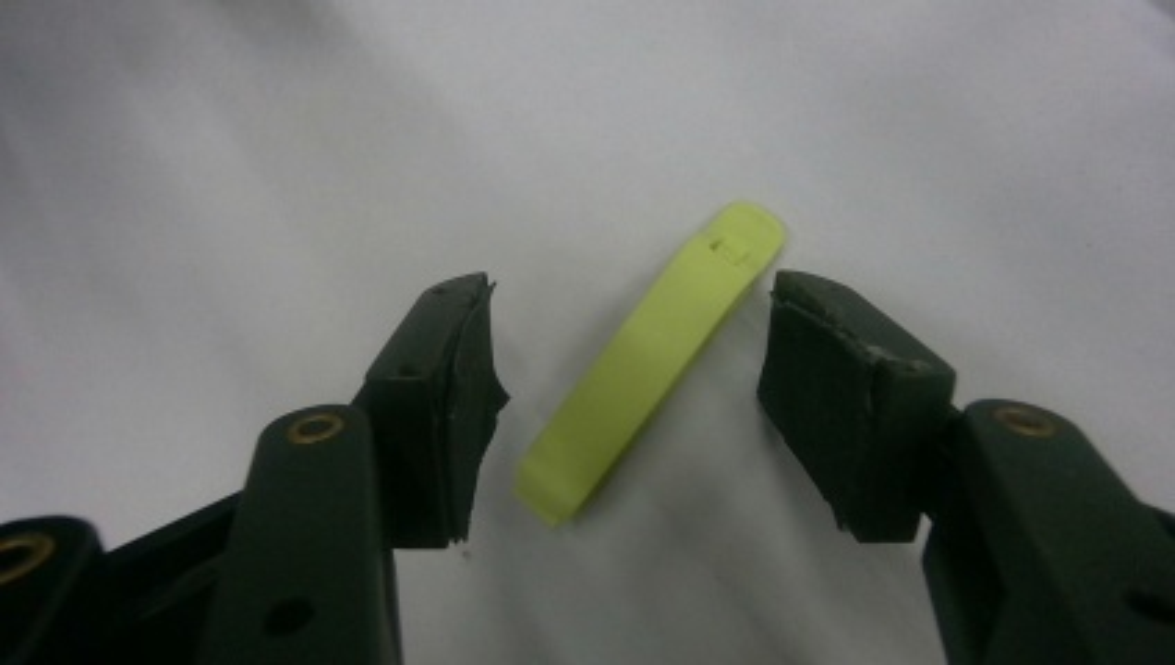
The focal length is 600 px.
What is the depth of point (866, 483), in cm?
7.2
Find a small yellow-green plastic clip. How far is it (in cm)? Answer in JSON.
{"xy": [699, 289], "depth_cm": 10.1}
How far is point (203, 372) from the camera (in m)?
0.132
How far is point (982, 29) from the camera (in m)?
0.112
